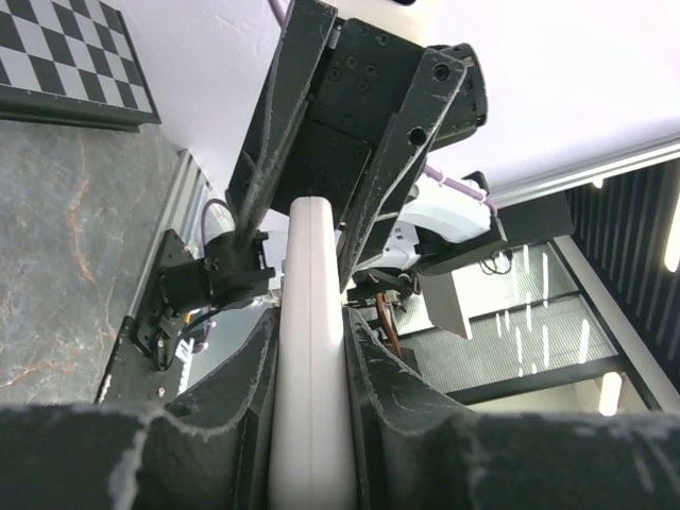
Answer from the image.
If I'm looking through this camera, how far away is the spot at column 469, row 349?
approx. 14.1 feet
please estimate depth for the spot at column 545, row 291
approx. 14.5 feet
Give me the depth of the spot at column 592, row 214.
approx. 13.6 feet
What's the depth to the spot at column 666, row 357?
approx. 12.2 feet
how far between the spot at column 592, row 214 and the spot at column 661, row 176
approx. 3.0 feet
